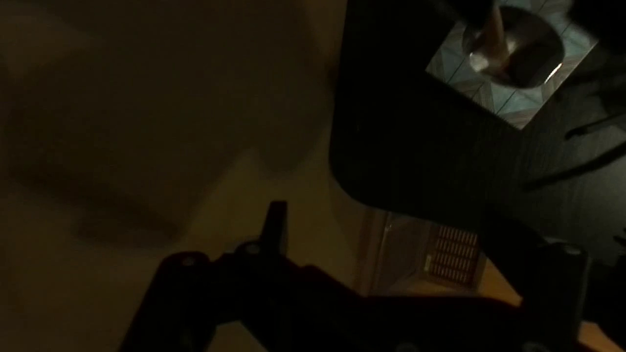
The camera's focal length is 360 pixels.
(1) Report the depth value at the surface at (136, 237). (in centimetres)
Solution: It's 32.0cm away.
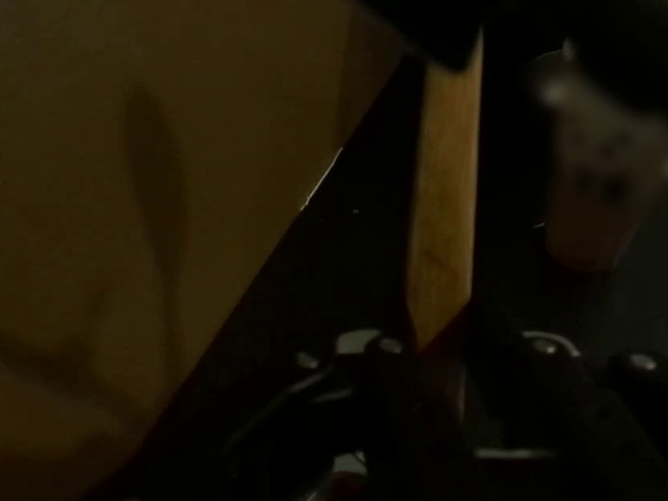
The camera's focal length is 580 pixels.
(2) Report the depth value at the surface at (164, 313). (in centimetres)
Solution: It's 38.9cm away.
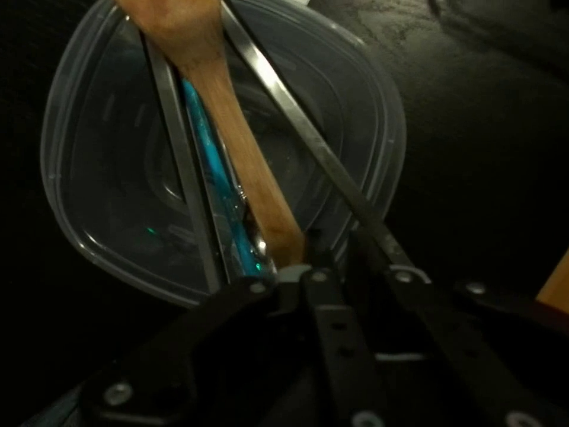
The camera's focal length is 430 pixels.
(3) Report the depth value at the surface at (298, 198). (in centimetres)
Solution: It's 29.2cm away.
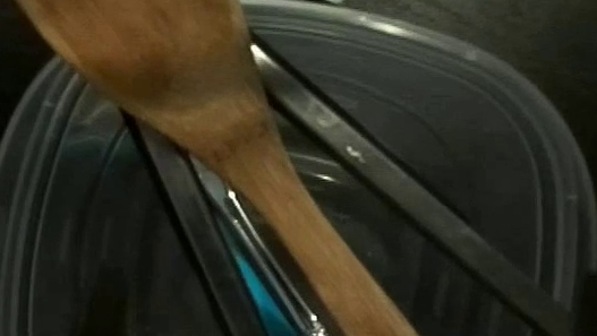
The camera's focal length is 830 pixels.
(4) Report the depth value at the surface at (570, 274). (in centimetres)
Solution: It's 24.0cm away.
